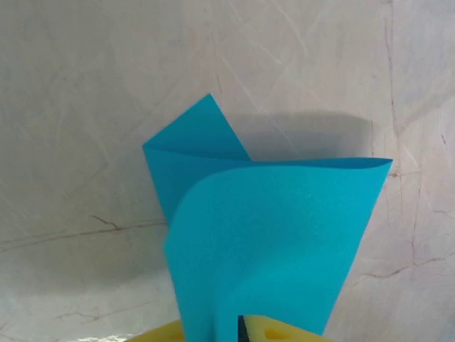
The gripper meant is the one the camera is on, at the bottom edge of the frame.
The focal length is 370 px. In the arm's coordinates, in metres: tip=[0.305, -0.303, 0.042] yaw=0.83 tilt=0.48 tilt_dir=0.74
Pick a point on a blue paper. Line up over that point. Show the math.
Blue paper: at (264, 236)
Spot straight below the gripper: (188, 277)
Offset right in the picture ≈ 0.024 m
Offset up in the picture ≈ 0.009 m
Picture right, in the arm's axes = (cos(yaw), sin(yaw)) = (cos(0.83), sin(0.83)) = (0.675, 0.738)
Picture up, in the arm's axes = (-sin(yaw), cos(yaw)) = (-0.738, 0.675)
Move = offset right × picture right + offset up × picture up = 0.024 × (0.675, 0.738) + 0.009 × (-0.738, 0.675) = (0.010, 0.024) m
New position = tip + move = (0.305, -0.303) + (0.010, 0.024) = (0.315, -0.279) m
Distance to move = √(0.010² + 0.024²) = 0.026 m
Lined up before the move (within 0.02 m)? 0.026 ≥ 0.02, so no
